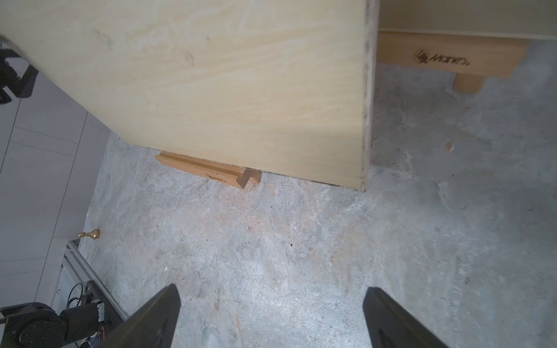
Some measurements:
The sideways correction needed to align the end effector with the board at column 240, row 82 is 2.1 cm left.
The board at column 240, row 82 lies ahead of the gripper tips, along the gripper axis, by 8.3 cm.
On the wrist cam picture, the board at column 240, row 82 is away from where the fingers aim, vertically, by 8.5 cm up.
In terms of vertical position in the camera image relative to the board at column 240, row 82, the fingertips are further down.
